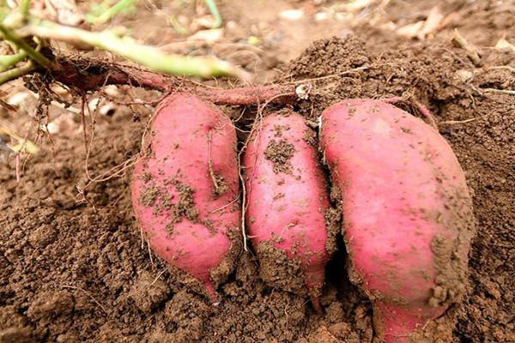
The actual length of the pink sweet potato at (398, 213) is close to 16.7cm.
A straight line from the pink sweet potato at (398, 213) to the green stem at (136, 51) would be 20.5cm long.
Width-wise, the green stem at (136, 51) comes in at 1.1cm.
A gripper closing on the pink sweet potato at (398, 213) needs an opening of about 9.1cm.
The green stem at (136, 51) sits 37.2cm from the camera.
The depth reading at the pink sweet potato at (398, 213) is 43.0cm.
